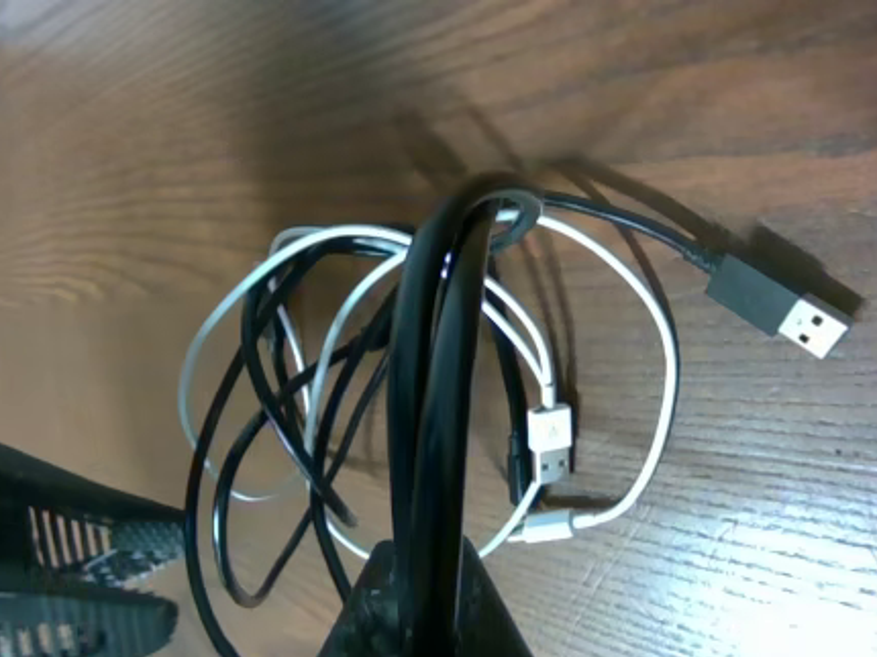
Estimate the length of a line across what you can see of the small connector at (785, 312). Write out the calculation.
Real size ≈ 3.4 cm
Opposite edges: (712, 274), (839, 340)
Size in pixels = √((839 − 712)² + (340 − 274)²) = 143 px
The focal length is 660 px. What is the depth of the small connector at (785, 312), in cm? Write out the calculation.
Depth = focal length × real size ÷ size in pixels = 660 × 3.4 ÷ 143 = 15.7 cm
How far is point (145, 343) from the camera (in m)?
0.46
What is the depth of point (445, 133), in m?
0.24
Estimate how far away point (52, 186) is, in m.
0.55
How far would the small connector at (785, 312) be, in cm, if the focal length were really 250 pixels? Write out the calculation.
Depth = focal length × real size ÷ size in pixels = 250 × 3.4 ÷ 143 = 5.9 cm
